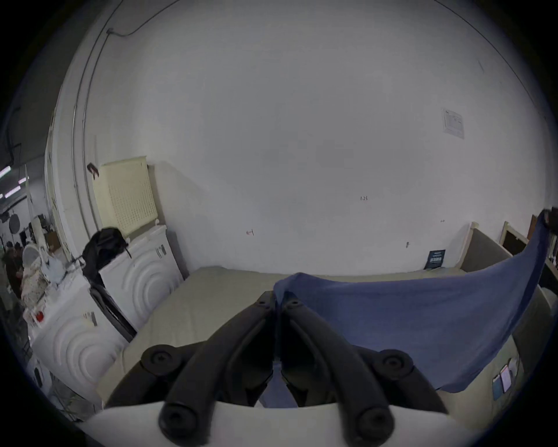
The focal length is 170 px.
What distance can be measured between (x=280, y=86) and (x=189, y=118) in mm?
553

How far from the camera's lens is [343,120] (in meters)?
0.647

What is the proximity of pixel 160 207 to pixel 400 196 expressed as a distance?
156.5cm

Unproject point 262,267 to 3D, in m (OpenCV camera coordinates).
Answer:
(-0.107, 0.280, 1.034)

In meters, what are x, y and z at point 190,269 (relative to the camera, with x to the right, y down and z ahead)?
(-0.724, 0.373, 1.186)

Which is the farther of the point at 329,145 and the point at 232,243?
the point at 232,243

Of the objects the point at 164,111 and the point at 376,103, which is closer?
the point at 376,103

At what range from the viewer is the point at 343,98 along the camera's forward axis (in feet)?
1.975

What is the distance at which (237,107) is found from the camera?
0.698m

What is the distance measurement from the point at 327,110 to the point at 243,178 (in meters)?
0.553

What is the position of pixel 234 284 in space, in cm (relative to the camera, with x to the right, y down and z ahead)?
(-26.8, 35.8, 90.9)

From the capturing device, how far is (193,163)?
853 millimetres

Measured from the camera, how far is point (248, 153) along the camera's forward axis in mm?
788

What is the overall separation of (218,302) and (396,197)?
43.19 inches

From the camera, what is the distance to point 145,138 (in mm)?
832

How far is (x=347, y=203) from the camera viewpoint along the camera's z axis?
2.615ft

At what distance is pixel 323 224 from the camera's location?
0.861 m

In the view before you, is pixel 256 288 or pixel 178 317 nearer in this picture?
pixel 178 317

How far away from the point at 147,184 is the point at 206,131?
1.806 ft

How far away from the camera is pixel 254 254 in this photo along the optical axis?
3.305 feet

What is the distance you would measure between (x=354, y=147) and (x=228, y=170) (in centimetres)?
65.7
